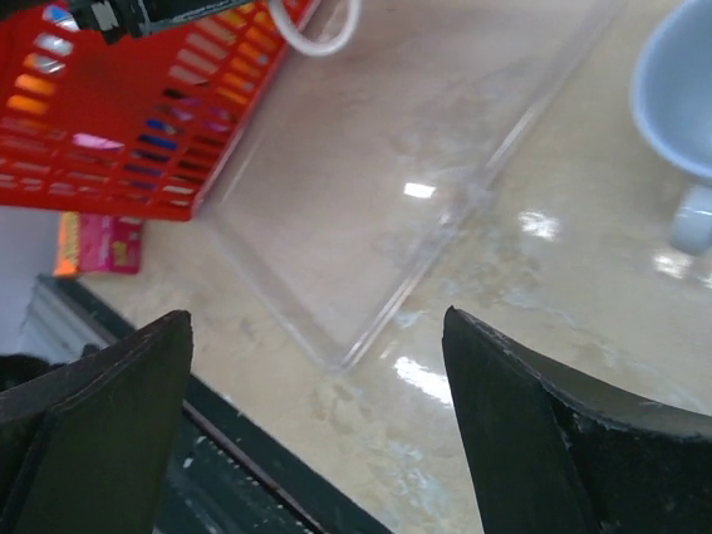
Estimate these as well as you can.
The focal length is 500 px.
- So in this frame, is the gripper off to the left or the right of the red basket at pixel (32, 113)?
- Right.
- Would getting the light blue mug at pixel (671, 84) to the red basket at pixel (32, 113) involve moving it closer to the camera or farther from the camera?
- Farther.
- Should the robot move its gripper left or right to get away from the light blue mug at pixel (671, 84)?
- Left.
